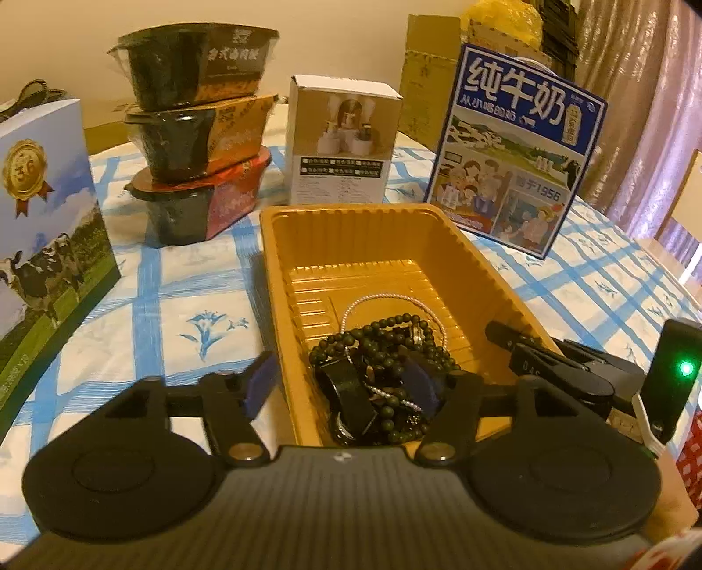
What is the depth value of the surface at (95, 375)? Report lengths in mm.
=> 215
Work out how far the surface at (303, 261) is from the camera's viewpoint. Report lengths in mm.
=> 362
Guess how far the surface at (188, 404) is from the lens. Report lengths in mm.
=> 81
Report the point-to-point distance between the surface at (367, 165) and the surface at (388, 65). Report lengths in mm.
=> 993
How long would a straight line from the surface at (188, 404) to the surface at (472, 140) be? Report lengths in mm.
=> 467
